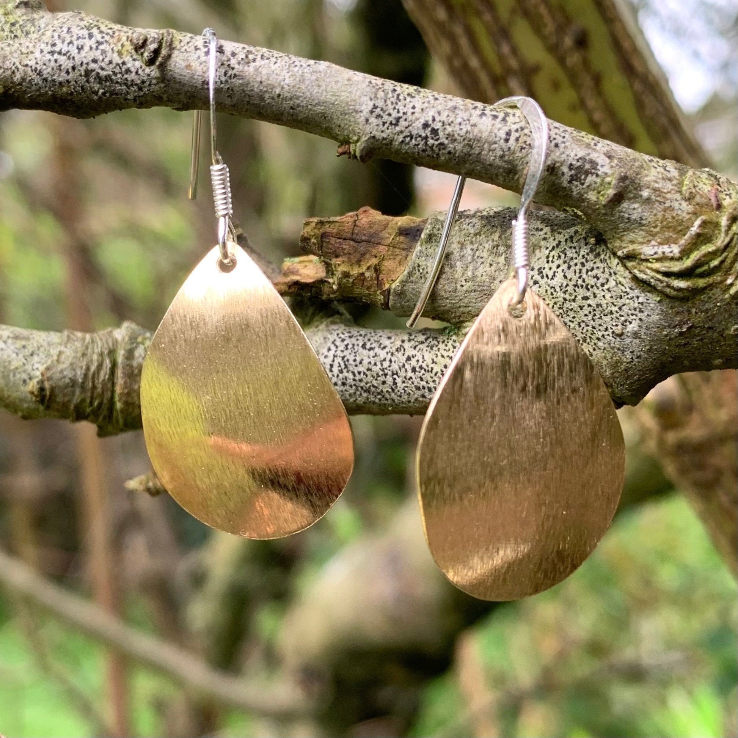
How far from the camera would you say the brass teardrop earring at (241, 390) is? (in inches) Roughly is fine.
~4 inches.
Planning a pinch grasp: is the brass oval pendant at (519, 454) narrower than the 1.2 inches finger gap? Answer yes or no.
Yes.
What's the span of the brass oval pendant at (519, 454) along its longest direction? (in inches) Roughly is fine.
~1 inch.
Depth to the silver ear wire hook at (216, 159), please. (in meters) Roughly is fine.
~0.10 meters.
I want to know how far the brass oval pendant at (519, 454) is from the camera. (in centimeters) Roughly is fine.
~9 centimeters.
